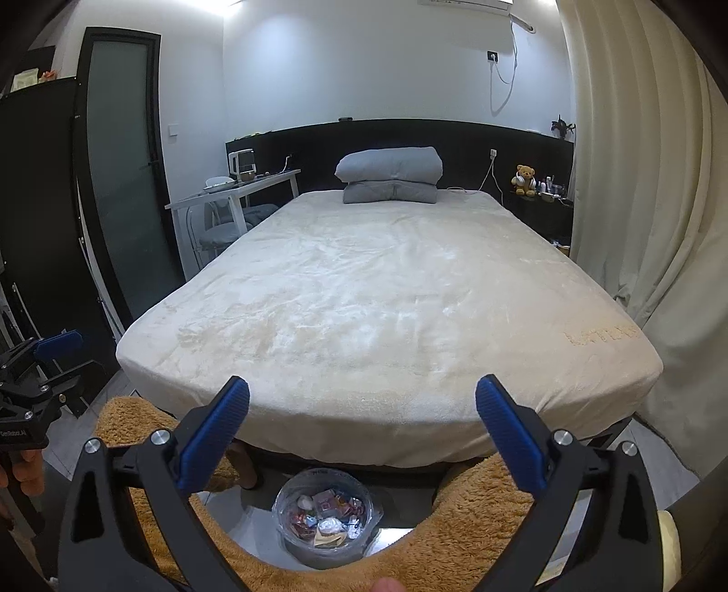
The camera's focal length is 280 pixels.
What distance separates the spot at pixel (407, 116) from the camera (feet)? Write numbers in words. six feet
Depth check: is the spot at pixel (484, 252) in front of the spot at pixel (366, 152) from the camera's point of view? Return a boolean. true
Tell me: the spot at pixel (284, 278) or the spot at pixel (537, 354), which is nearer the camera? the spot at pixel (537, 354)
